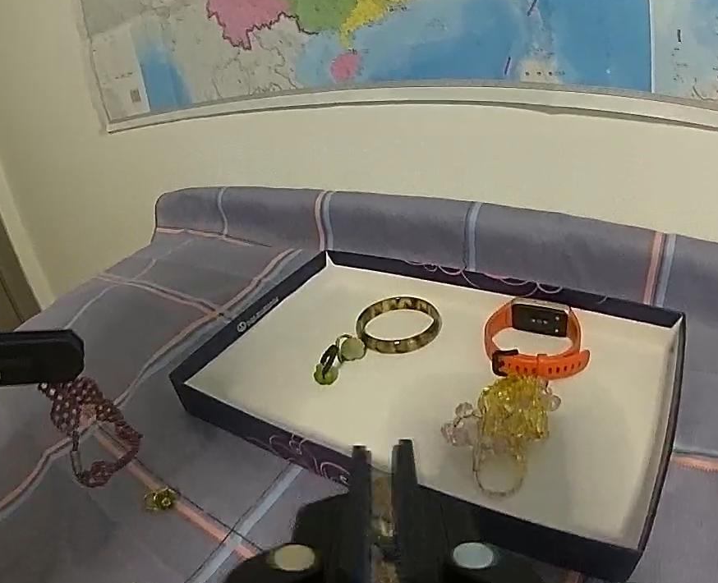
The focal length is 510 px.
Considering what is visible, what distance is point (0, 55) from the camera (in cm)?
88.8

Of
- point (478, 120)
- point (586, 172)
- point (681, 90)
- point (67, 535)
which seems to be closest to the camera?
point (67, 535)

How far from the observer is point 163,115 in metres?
0.646

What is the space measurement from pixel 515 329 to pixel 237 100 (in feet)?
1.367

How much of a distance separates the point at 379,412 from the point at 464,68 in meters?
0.289

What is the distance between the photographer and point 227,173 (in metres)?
0.628

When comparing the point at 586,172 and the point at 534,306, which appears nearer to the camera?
the point at 534,306

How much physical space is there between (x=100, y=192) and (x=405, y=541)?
96.2 cm

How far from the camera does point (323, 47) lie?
1.495 feet

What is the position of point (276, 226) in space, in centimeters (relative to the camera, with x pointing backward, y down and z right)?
(-57.5, -7.6, -9.5)

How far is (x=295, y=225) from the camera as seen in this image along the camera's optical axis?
55.8 centimetres

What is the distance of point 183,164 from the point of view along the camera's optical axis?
0.673 m

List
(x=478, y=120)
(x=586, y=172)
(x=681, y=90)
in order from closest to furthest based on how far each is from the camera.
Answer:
(x=681, y=90) < (x=586, y=172) < (x=478, y=120)

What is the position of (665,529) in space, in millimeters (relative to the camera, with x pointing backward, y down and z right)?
(-194, 114, 151)

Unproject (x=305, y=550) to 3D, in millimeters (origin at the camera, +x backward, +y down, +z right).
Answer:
(-78, 44, -10)

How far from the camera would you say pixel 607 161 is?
1.186 feet

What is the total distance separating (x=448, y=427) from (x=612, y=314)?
143mm

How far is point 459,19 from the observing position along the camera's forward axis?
0.369 metres

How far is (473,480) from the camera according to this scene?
0.808ft

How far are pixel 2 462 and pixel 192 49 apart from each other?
1.646 ft

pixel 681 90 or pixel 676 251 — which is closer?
pixel 681 90

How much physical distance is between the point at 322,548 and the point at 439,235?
401 mm

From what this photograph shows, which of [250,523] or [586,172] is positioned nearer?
[250,523]
